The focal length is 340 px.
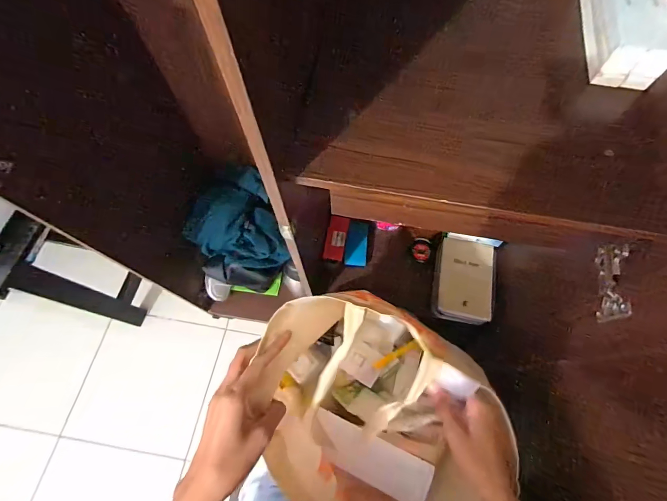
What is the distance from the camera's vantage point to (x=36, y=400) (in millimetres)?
1343

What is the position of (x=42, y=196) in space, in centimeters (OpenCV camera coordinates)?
(-44.4, -8.3, 55.8)

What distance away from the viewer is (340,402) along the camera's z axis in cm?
57.0

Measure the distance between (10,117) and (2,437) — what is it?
1.400 meters

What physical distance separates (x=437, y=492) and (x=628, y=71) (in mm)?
562

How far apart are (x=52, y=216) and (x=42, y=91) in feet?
0.659

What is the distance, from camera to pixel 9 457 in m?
1.327

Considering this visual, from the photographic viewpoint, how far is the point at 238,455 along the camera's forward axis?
0.338m

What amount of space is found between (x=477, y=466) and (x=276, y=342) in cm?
26.0

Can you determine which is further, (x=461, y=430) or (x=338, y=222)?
(x=338, y=222)

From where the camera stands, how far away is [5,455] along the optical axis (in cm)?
131.7

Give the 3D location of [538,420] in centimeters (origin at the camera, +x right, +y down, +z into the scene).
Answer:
(28.0, 23.0, 44.5)

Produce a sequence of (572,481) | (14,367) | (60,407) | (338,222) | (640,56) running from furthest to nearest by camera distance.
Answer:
1. (60,407)
2. (14,367)
3. (338,222)
4. (572,481)
5. (640,56)

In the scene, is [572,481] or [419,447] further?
[419,447]

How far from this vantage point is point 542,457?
42.3cm

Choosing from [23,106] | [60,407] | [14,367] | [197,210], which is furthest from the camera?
[60,407]

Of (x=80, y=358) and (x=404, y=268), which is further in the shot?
(x=80, y=358)

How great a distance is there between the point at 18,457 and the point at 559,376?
5.948 ft

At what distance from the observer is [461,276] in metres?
0.683

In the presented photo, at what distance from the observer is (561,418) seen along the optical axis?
16.09 inches

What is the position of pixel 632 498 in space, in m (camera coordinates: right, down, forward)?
(0.286, 0.237, 0.306)

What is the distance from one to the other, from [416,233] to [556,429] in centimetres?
47.5

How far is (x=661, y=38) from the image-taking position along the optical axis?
32.6cm
